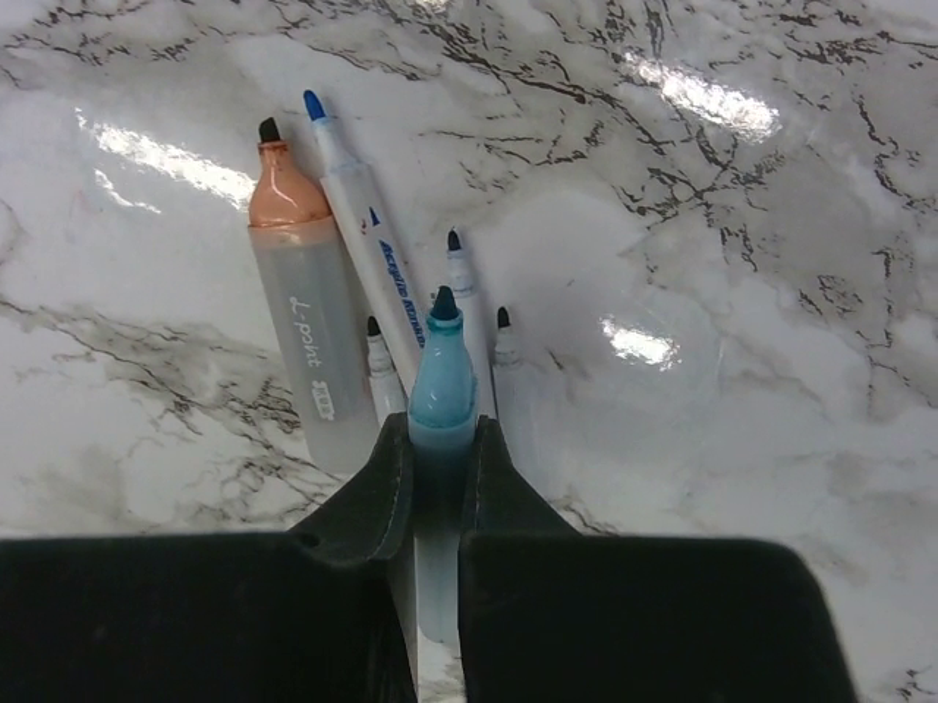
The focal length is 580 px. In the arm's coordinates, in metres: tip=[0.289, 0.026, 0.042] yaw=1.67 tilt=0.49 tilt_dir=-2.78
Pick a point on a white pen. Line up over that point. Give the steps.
White pen: pixel (460, 271)
Spot straight below the gripper: (465, 383)
Offset right in the image ≈ -0.001 m
Offset up in the image ≈ 0.035 m
Image right, in the arm's axes = (cos(yaw), sin(yaw)) = (cos(1.67), sin(1.67)) = (-0.099, 0.995)
Image up, in the arm's axes = (-sin(yaw), cos(yaw)) = (-0.995, -0.099)
Move = offset right · image right + offset up · image up = -0.001 · (-0.099, 0.995) + 0.035 · (-0.995, -0.099) = (-0.035, -0.004) m
Goal = tip + move = (0.289, 0.026) + (-0.035, -0.004) = (0.254, 0.022) m
Distance to move = √((-0.035)² + (-0.004)²) = 0.035 m
Already lined up (within 0.02 m)? 0.035 ≥ 0.02, so no
